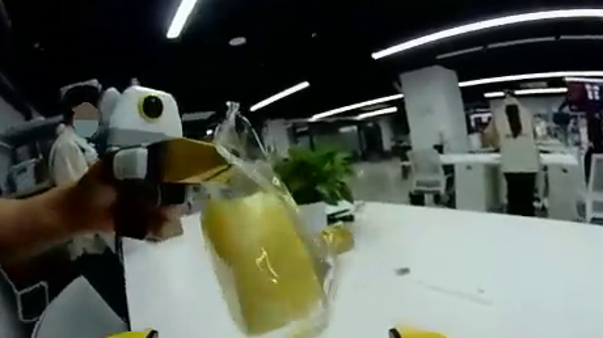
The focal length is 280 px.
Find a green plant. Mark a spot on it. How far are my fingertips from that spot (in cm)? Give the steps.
Where the fingertips would meet: pixel (295, 325), depth ≈ 12.8 cm
Green plant: pixel (315, 176), depth ≈ 89.0 cm
Ahead = object depth - fingertip depth = 89.0 - 12.8 = 76.2 cm
Right of the fingertips ≈ 12.8 cm
Down from the fingertips ≈ -17.2 cm
Straight-line distance = sqrt(ahead^2 + right^2 + down^2) = sqrt(76.2^2 + 12.8^2 + (-17.2)^2) = 79.2 cm
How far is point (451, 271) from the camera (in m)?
0.532
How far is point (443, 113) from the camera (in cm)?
420.3
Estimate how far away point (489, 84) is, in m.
3.880
